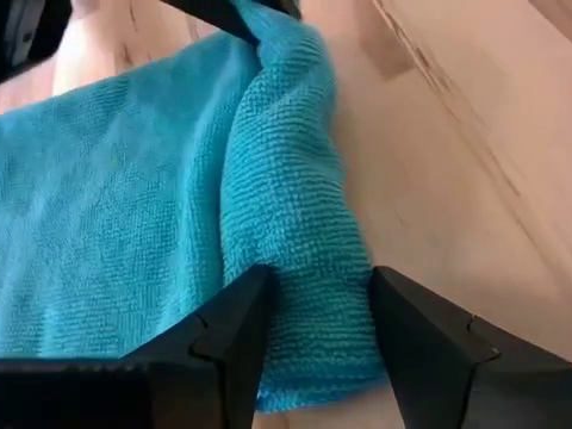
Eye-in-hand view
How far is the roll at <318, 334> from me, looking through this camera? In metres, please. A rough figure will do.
approximately 0.10 metres
